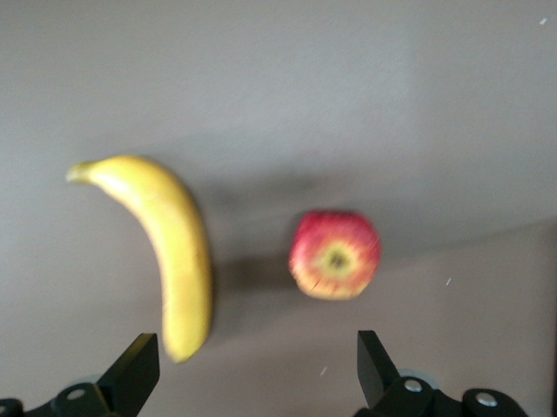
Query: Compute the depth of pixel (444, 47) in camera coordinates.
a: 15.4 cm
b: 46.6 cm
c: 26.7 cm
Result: c
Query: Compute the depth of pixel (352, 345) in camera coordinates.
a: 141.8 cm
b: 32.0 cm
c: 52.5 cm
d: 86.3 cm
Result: b
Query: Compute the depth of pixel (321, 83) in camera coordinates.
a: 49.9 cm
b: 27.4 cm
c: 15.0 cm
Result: b
